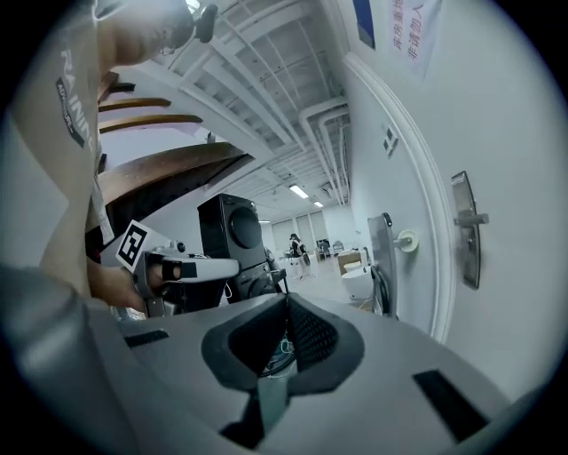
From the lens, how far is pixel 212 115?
3.145ft

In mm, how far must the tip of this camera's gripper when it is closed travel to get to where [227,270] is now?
94

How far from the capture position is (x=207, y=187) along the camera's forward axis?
2361 mm

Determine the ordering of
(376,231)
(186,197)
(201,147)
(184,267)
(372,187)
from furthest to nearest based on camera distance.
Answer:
(186,197) → (372,187) → (201,147) → (376,231) → (184,267)

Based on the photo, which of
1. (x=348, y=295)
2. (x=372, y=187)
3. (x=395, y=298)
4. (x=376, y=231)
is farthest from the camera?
(x=348, y=295)

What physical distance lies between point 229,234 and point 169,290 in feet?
3.983

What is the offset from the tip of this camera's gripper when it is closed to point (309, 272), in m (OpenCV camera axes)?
(0.706, 1.421, 4.023)

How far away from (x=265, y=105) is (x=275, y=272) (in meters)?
2.070

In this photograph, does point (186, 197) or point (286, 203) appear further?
point (286, 203)

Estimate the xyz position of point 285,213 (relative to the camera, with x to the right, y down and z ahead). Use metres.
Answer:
(-0.070, -0.417, 4.407)

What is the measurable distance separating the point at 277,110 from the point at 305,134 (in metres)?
0.675

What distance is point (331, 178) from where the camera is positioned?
2.807 metres

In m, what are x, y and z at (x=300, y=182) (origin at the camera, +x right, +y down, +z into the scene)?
(0.335, -1.130, 3.359)

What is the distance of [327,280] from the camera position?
335.5 cm

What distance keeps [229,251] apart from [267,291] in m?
0.727

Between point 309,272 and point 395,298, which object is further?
point 309,272

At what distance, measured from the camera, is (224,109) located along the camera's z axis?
1.037m

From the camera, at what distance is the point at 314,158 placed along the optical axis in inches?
98.74

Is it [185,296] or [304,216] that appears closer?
[185,296]

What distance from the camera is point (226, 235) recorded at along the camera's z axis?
1251 mm

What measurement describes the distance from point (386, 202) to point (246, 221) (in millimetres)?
1427

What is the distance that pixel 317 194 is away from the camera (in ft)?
12.492

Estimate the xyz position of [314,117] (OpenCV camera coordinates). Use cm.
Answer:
(30.1, -120.4, 123.3)

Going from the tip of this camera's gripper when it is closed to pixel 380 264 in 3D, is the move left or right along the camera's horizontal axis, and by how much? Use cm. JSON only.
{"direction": "right", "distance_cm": 69.6}

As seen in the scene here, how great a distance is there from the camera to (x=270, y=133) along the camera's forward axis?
5.552 ft

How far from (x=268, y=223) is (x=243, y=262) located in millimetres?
3371

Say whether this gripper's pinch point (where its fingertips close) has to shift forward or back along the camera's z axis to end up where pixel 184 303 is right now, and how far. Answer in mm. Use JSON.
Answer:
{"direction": "forward", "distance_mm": 55}
